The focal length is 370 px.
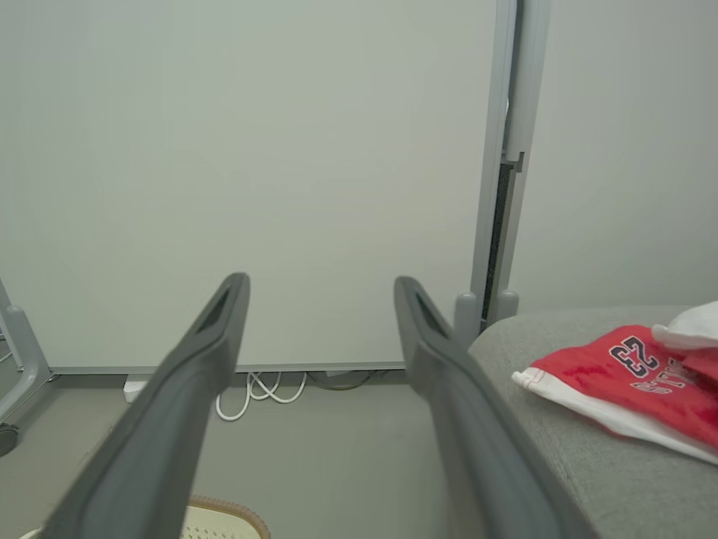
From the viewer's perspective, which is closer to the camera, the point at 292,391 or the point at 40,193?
the point at 40,193

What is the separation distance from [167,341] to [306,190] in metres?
0.448

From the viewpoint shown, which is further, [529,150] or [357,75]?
[529,150]

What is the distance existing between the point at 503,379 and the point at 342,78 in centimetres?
47.8

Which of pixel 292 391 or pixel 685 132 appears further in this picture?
pixel 292 391

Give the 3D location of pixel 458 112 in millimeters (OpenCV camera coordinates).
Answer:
(156, -250, 593)

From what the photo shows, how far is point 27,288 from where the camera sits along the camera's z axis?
686mm

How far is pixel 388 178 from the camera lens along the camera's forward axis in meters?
0.631

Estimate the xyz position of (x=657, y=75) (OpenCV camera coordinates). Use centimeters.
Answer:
(45.5, -29.6, 57.5)

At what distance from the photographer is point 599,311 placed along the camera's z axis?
0.463 m

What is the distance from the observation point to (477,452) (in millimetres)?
64

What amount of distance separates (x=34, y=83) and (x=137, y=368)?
587mm

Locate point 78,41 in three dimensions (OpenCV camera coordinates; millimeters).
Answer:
(-441, -360, 517)

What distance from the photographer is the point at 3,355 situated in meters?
0.936

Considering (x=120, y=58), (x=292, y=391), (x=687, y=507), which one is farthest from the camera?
(x=292, y=391)

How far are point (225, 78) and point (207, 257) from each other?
1.036ft

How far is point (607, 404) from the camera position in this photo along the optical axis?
29.8cm

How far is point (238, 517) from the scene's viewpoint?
421mm

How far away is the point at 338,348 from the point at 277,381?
18.5 centimetres

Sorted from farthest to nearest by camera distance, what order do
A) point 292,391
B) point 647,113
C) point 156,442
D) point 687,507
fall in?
point 292,391 > point 647,113 > point 687,507 > point 156,442

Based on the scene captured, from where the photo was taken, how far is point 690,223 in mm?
678

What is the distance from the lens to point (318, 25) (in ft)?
1.745

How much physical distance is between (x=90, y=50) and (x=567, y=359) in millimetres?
766
